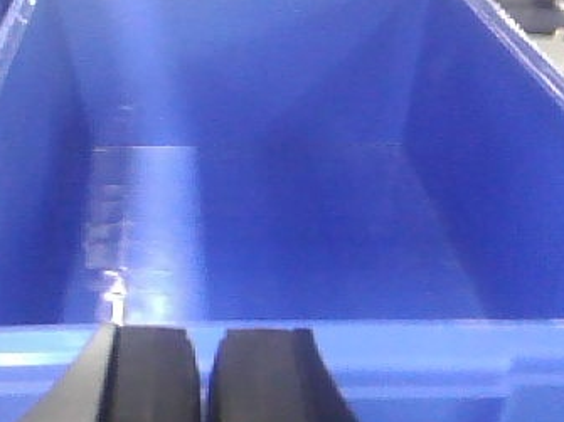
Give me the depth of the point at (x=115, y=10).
approx. 0.682 m

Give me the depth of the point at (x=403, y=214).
approx. 0.679 m

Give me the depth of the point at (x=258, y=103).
approx. 0.740 m

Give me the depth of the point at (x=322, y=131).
approx. 0.760 m

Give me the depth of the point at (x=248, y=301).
approx. 0.586 m

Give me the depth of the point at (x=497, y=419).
approx. 0.333 m

